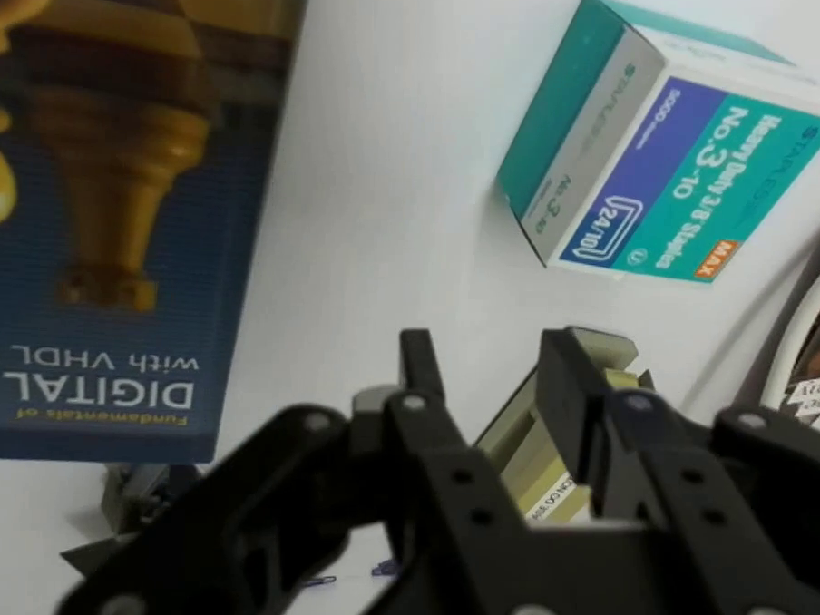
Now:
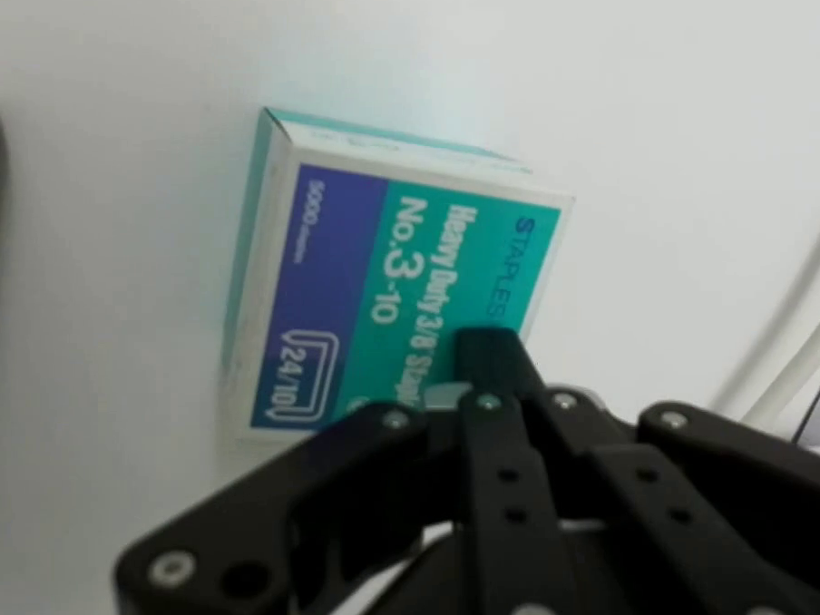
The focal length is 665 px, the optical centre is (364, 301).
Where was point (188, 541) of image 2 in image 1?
on the gripper
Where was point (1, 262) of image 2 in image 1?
out of view
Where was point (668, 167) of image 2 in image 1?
out of view
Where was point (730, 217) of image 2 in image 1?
out of view
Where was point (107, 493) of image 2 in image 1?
[380, 183]
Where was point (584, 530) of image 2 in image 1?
on the gripper
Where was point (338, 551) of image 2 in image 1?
on the gripper
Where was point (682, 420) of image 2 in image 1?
on the gripper
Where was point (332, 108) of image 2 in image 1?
out of view
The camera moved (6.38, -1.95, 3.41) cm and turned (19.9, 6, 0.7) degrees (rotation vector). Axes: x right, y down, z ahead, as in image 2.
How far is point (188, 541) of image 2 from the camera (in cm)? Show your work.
In image 1: it moves with the camera, so can't triangulate
Depth by eye ≈ 9.0 cm
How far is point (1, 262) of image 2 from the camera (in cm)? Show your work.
In image 1: out of view, so can't triangulate
Depth by eye ≈ 18.4 cm
